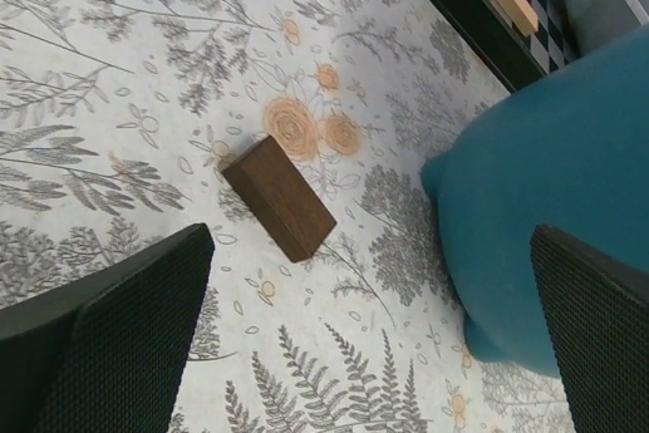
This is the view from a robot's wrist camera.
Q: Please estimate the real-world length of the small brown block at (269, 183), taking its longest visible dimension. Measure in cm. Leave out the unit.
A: 5.9
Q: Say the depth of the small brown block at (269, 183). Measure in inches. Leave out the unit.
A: 10.4
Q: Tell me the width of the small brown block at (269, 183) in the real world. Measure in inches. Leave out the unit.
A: 1.2
